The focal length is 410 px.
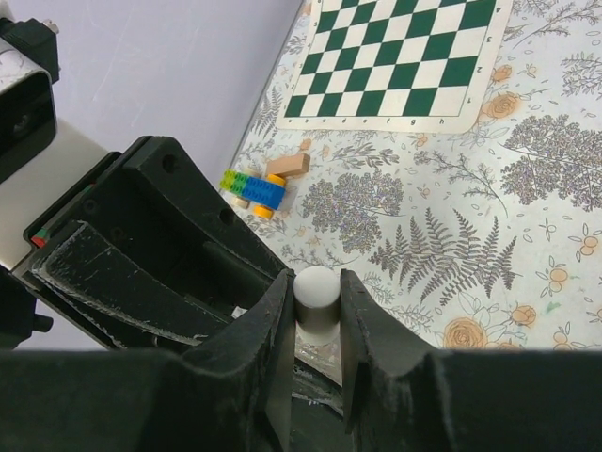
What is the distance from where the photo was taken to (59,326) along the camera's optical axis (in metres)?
0.677

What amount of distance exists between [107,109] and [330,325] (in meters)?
0.634

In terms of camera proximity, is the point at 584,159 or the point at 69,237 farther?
the point at 584,159

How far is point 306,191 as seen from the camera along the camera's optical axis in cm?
56.4

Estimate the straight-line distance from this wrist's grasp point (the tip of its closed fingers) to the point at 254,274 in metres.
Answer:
0.036

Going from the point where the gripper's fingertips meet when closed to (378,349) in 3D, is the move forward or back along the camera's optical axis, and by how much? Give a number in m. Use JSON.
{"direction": "back", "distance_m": 0.074}

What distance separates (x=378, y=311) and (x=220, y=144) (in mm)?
720

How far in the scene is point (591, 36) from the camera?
36.8 centimetres

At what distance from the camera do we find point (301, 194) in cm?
56.8

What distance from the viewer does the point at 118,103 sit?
64.9 cm

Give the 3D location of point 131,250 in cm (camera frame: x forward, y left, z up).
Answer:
(16.7, 6.8, -1.0)

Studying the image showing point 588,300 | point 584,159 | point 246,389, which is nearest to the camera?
point 246,389

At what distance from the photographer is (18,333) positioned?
239 millimetres

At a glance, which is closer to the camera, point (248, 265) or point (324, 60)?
point (248, 265)

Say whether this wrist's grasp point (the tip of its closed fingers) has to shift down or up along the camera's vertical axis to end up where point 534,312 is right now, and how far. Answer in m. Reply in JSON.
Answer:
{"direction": "down", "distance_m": 0.053}

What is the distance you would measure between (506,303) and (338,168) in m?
0.271

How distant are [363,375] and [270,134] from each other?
61.3 centimetres

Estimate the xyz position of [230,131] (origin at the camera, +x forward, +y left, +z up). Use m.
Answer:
(0.784, 0.133, 0.180)

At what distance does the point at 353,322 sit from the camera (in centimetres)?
10.1

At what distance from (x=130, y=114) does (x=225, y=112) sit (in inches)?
6.72

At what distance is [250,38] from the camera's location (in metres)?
0.762

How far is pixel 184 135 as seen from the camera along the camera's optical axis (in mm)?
730

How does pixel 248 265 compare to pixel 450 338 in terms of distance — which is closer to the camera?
pixel 248 265

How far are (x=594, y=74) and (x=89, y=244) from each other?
42.6 cm

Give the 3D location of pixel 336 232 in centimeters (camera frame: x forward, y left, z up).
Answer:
(50.6, -4.4, -0.8)

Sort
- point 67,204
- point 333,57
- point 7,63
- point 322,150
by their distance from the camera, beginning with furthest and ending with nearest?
point 333,57 > point 322,150 > point 67,204 > point 7,63

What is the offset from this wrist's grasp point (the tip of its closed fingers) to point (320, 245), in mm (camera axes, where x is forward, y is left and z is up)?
(368, -19, -4)
